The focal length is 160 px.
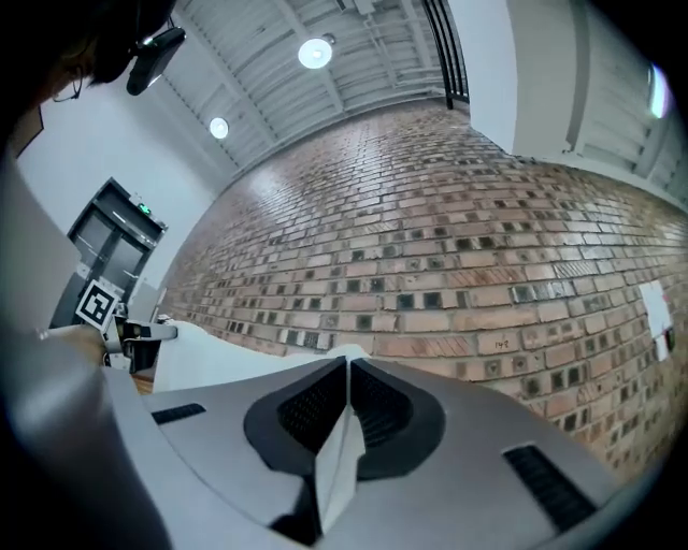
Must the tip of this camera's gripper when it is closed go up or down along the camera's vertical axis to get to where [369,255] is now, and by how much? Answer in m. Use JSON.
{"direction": "up", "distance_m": 0.135}

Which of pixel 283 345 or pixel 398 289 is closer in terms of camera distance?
pixel 398 289

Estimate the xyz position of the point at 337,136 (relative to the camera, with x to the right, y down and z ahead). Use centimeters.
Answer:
(-14.1, -180.4, 167.3)

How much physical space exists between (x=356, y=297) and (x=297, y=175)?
1.406m

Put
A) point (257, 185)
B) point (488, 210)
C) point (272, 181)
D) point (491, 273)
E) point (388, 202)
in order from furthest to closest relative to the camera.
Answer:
1. point (257, 185)
2. point (272, 181)
3. point (388, 202)
4. point (488, 210)
5. point (491, 273)

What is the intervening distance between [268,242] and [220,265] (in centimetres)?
52.6

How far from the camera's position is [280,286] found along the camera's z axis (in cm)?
65.9

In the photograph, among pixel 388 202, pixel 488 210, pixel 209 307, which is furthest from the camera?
pixel 209 307

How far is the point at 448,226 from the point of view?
49.2 cm

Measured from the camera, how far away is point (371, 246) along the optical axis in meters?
0.576

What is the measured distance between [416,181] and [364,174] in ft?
1.094

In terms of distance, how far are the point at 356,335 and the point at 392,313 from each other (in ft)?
0.394

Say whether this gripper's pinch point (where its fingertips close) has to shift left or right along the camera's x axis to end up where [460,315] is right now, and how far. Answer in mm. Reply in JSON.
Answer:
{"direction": "right", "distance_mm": 293}

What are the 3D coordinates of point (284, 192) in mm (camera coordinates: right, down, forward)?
(-532, -718, 1211)

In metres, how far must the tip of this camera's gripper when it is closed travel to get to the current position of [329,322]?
0.397

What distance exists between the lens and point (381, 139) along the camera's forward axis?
111.9cm

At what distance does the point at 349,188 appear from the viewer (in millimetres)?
836

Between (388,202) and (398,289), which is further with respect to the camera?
(388,202)

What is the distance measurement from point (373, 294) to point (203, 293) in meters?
1.252

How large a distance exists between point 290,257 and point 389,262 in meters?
0.456

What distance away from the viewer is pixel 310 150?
172.1 centimetres

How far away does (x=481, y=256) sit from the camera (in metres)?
0.403

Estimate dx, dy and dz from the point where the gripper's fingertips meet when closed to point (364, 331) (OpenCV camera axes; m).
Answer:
(0.054, 0.094, 0.331)

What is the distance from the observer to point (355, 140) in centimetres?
133.0

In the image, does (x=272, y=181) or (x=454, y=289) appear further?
(x=272, y=181)

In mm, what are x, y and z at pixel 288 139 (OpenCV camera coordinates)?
(-1401, -3295, 2999)

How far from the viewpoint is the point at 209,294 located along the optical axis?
36.17 inches
